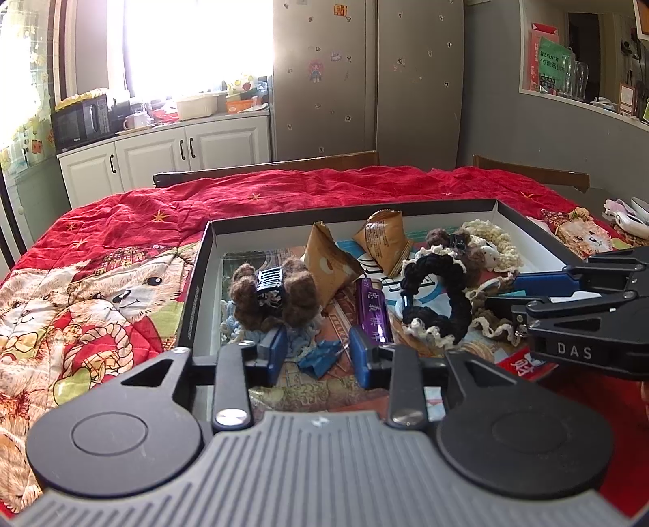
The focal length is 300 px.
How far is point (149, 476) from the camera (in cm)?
3.8
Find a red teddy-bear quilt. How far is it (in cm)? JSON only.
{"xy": [102, 284], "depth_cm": 24.0}
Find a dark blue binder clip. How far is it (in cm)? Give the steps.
Position in the image: (321, 357)
Opposite edges: (314, 347), (332, 367)
Span in pixels = sqrt((332 - 314)**2 + (367 - 347)**2) = 27 px
Real span ~ 1.5 cm
Distance = focal length * real span / span in pixels = 300 * 1.5 / 27 = 16.7 cm
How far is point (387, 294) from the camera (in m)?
0.226
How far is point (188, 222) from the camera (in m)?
0.340
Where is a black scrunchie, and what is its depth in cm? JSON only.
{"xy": [438, 300], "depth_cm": 21.9}
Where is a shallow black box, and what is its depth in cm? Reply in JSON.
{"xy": [195, 284], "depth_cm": 19.0}
